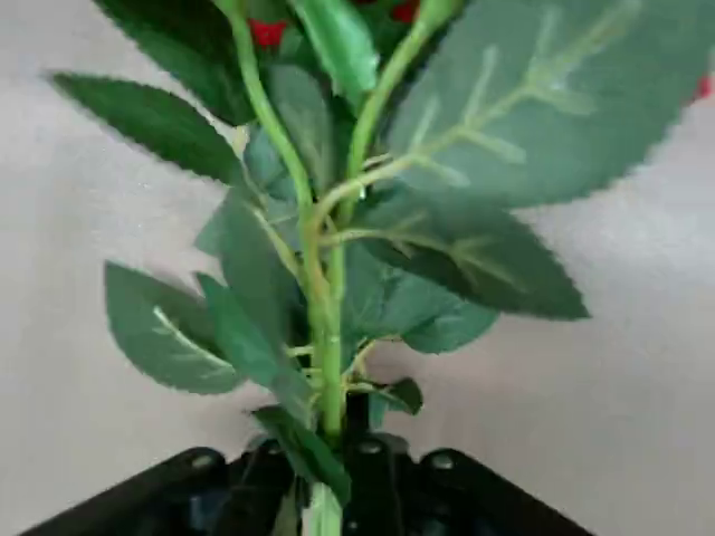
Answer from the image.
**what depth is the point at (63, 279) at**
roughly 16.4 cm

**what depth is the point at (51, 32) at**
roughly 15.4 cm

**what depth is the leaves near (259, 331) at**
roughly 12.1 cm

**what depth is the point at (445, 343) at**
roughly 14.5 cm

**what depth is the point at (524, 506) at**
roughly 8.7 cm

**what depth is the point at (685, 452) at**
roughly 17.8 cm

